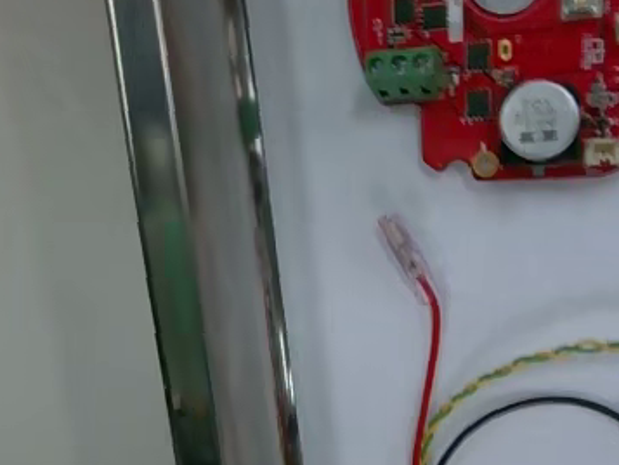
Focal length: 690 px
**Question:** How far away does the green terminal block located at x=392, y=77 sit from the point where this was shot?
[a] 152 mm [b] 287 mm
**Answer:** [a]

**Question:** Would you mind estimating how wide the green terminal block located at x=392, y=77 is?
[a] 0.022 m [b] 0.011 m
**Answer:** [b]

